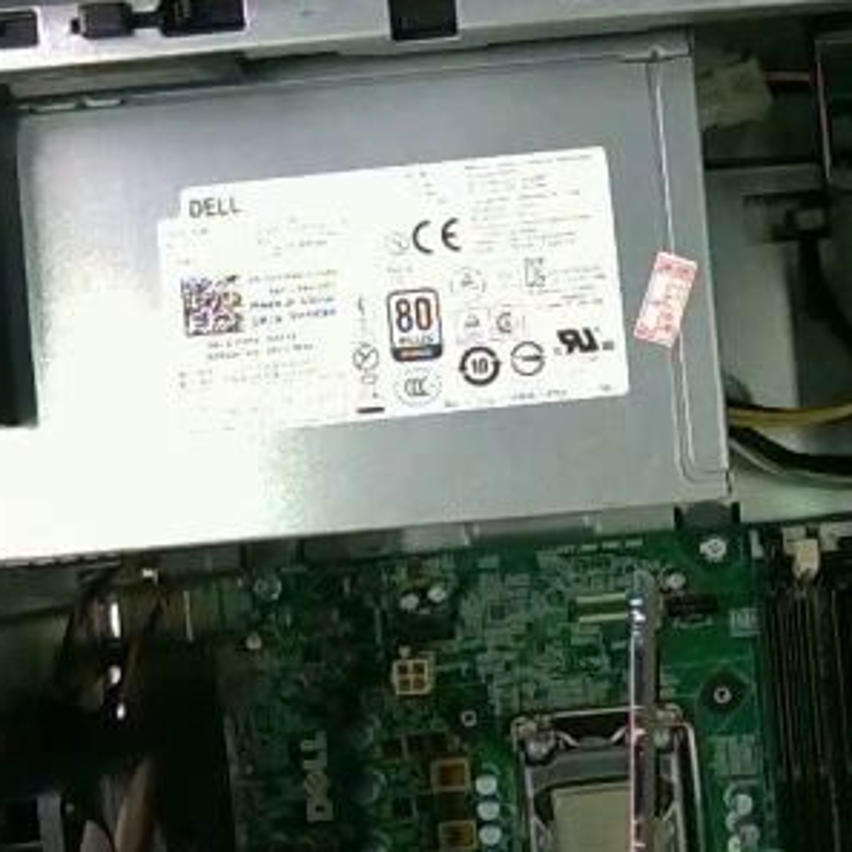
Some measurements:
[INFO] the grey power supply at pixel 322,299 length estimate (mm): 115
